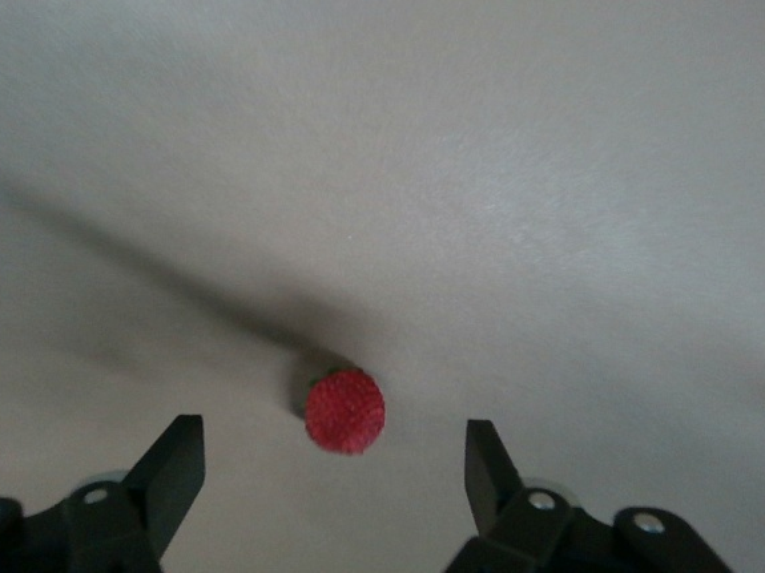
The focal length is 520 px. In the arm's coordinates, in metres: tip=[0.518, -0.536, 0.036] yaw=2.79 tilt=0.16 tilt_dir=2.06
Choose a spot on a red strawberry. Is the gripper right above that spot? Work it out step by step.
Red strawberry: pixel (345, 410)
Going straight down, the gripper lands at: (331, 424)
Gap right in the picture ≈ 0.005 m
Gap up in the picture ≈ 0.004 m
Picture right, in the arm's axes = (cos(yaw), sin(yaw)) = (cos(2.79), sin(2.79)) = (-0.939, 0.344)
Picture up, in the arm's axes = (-sin(yaw), cos(yaw)) = (-0.344, -0.939)
Move = gap right × picture right + gap up × picture up = 0.005 × (-0.939, 0.344) + 0.004 × (-0.344, -0.939) = (-0.006, -0.002) m
Goal = tip + move = (0.518, -0.536) + (-0.006, -0.002) = (0.512, -0.538) m
Length of the move = √((-0.006)² + (-0.002)²) = 0.006 m
Lined up (within 0.02 m)? 0.006 < 0.02, so yes
